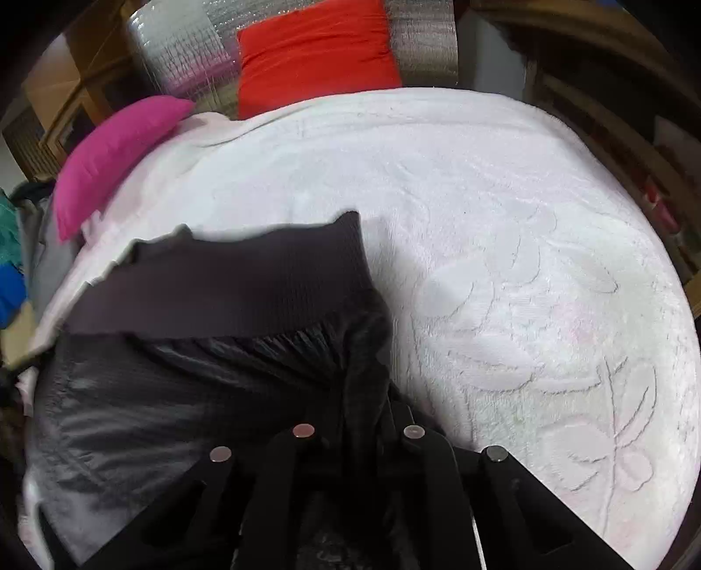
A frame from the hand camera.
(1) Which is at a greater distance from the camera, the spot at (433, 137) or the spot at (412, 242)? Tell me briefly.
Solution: The spot at (433, 137) is the more distant one.
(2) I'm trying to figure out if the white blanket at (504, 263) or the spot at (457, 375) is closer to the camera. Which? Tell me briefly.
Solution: The spot at (457, 375), I think.
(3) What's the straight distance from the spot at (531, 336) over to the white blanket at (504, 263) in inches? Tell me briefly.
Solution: Straight line: 2.2 inches.
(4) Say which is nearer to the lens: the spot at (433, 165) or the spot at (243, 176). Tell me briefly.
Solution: The spot at (433, 165) sits closer.
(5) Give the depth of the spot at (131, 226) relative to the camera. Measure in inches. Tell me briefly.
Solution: Roughly 14.0 inches.
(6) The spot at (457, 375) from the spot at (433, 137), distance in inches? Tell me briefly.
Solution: Around 10.8 inches.
